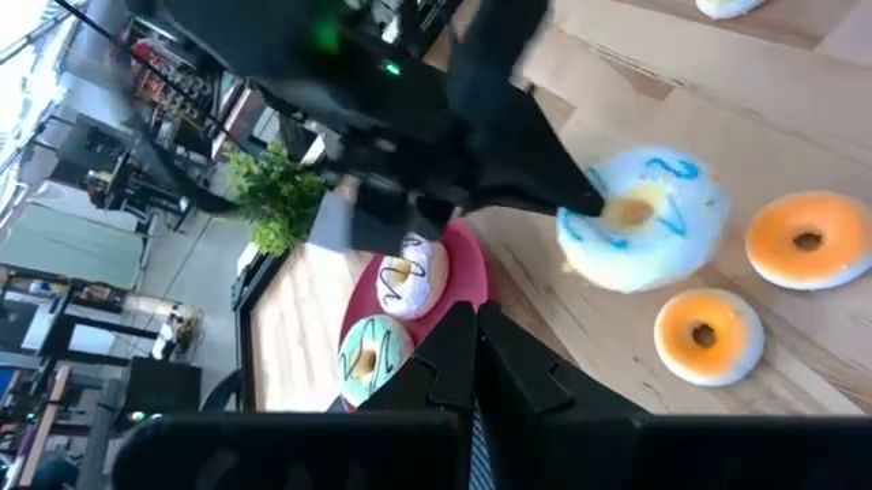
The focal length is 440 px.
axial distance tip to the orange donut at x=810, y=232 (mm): 103
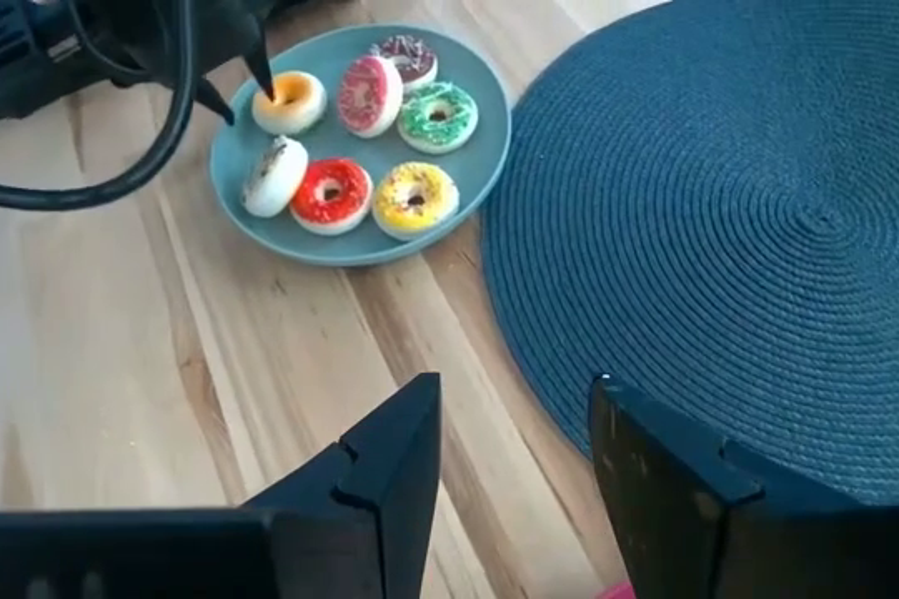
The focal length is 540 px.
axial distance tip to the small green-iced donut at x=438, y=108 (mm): 261
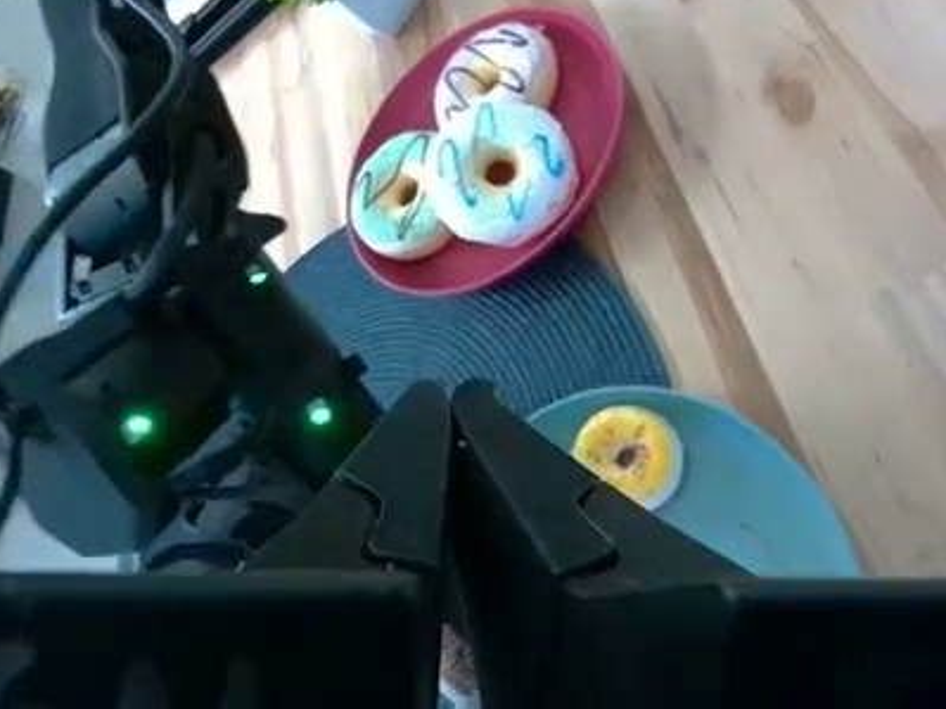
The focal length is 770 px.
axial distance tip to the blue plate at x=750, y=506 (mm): 174
